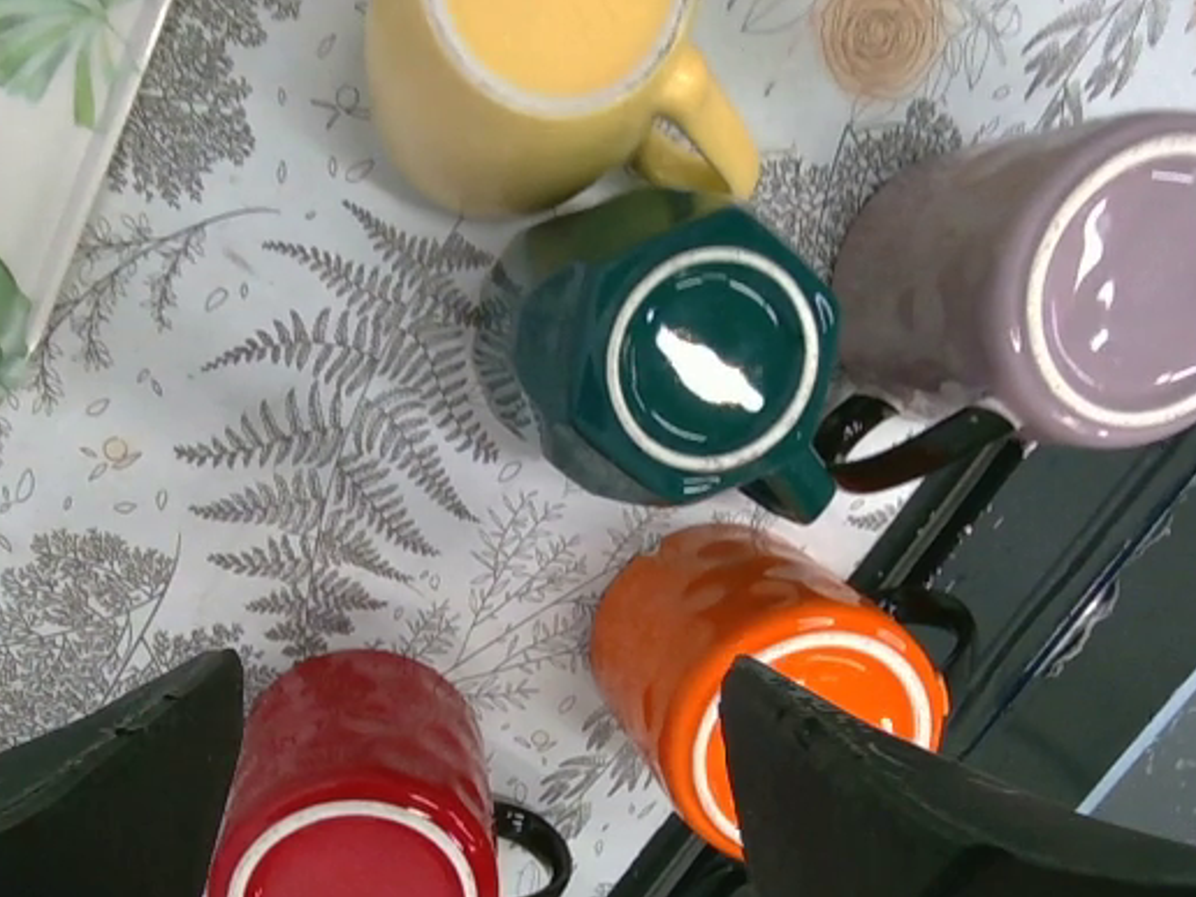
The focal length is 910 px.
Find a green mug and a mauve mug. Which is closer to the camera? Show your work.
Green mug: at (657, 332), depth: about 18.8 cm
Mauve mug: at (1027, 283), depth: about 22.0 cm
Comparison: 18.8 < 22.0
Closer: green mug
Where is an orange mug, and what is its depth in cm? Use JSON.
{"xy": [728, 592], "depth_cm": 26.6}
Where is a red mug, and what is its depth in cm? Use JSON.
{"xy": [353, 893], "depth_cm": 24.8}
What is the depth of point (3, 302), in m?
0.274
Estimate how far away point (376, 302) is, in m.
0.289
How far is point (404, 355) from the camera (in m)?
0.294
